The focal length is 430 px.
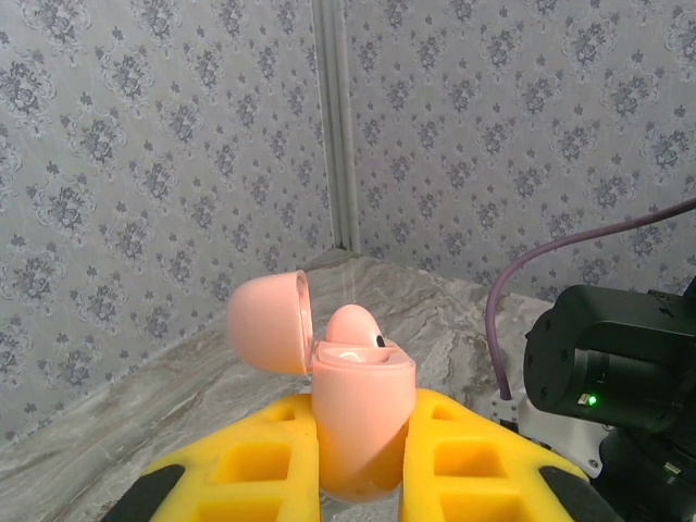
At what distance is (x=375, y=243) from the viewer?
2.978 ft

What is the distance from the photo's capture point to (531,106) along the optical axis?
0.627m

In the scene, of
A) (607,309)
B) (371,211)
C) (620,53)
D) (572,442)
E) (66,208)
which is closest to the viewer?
(607,309)

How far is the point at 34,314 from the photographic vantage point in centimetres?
48.5

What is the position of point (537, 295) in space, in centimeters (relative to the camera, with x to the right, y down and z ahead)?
(32.0, 5.8, 73.7)

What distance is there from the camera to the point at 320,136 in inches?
32.40

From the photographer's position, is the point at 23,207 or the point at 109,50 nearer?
the point at 23,207

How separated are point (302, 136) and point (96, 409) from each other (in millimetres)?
538

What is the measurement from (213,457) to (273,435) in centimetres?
1.0

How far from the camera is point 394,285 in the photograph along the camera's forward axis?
2.407 feet

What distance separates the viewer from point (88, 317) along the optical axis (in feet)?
1.757

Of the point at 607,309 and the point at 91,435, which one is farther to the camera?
the point at 91,435

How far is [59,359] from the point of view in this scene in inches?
20.34

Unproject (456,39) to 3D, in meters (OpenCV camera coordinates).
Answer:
(0.158, -0.341, 0.651)

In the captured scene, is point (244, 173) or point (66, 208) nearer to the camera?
point (66, 208)

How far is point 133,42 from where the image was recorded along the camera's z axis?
0.515 meters

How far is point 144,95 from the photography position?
1.764 feet

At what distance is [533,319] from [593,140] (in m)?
0.267

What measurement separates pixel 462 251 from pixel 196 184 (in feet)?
1.557

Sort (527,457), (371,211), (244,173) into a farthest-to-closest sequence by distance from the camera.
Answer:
(371,211) → (244,173) → (527,457)

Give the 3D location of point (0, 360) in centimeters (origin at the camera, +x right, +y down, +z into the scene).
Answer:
(-39.1, 11.0, 46.8)

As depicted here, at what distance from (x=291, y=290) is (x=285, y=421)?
0.094ft

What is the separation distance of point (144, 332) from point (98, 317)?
7.1cm
